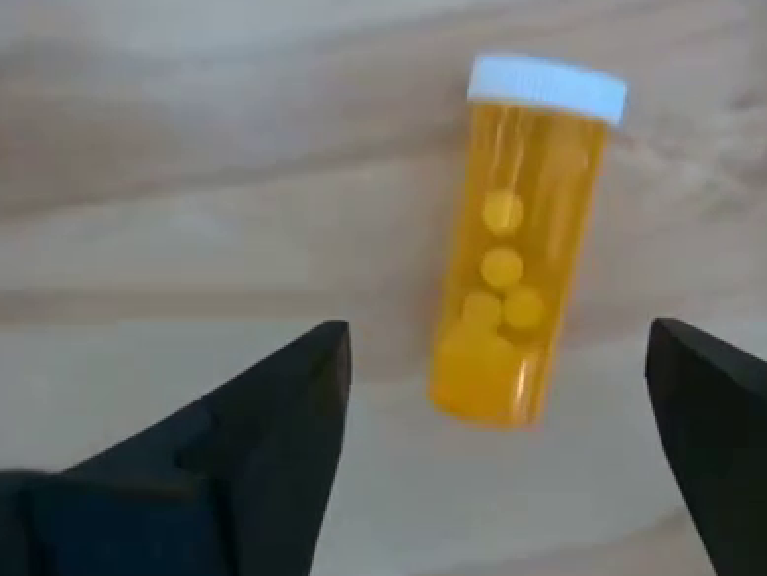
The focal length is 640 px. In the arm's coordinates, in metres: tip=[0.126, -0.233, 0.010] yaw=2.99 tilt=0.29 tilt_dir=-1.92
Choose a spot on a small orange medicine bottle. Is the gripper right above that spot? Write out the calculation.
Small orange medicine bottle: at (511, 265)
Going straight down, the gripper lands at: (498, 335)
Offset right in the image ≈ 0.002 m
Offset up in the image ≈ 0.012 m
Image right, in the arm's axes = (cos(yaw), sin(yaw)) = (cos(2.99), sin(2.99)) = (-0.989, 0.151)
Image up, in the arm's axes = (-sin(yaw), cos(yaw)) = (-0.151, -0.989)
Move = offset right × image right + offset up × image up = 0.002 × (-0.989, 0.151) + 0.012 × (-0.151, -0.989) = (-0.004, -0.012) m
Goal = tip + move = (0.126, -0.233) + (-0.004, -0.012) = (0.122, -0.245) m
Distance to move = √((-0.004)² + (-0.012)²) = 0.013 m
Lined up (within 0.02 m)? 0.013 < 0.02, so yes
